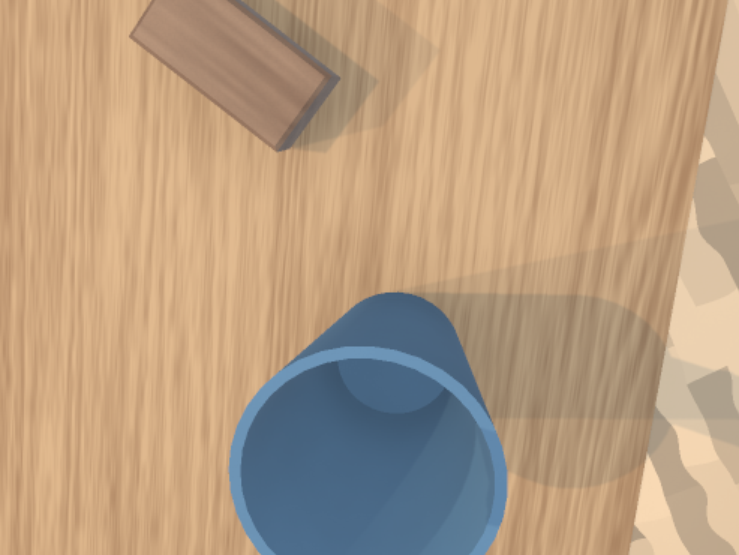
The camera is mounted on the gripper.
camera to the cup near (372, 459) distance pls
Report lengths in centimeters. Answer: Depth: 29.2 centimeters.
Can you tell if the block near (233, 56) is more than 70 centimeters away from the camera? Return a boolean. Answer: False
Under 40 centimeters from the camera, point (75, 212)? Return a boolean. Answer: True
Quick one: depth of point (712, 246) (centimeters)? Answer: The camera is 31.1 centimeters from point (712, 246).
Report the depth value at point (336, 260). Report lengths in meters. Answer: 0.324 meters, roughly.
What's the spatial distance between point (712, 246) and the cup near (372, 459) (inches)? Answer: My estimate is 5.3 inches.
